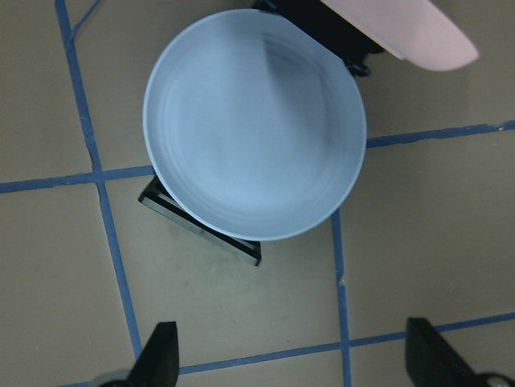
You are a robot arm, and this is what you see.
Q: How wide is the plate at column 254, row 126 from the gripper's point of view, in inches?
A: 8 in
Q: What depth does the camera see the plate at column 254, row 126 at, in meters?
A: 0.36 m
